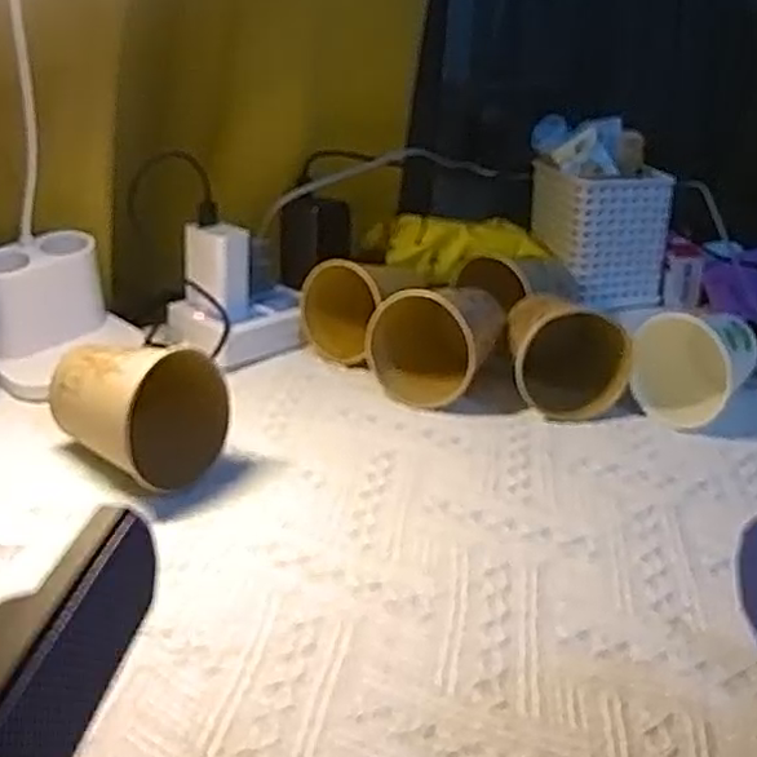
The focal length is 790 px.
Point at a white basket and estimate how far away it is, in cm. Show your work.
Position in the image: (607, 225)
Edges: (532, 231), (667, 242)
Apparent size = √((667 − 532)² + (242 − 231)²) = 135 px
Actual size ≈ 12.0 cm
Depth = focal length × actual size / apparent size = 790 × 12.0 / 135 = 70.2 cm
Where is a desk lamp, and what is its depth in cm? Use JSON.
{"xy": [40, 290], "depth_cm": 46.9}
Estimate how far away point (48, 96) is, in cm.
45.6
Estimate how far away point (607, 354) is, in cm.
49.8
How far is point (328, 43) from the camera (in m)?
0.557
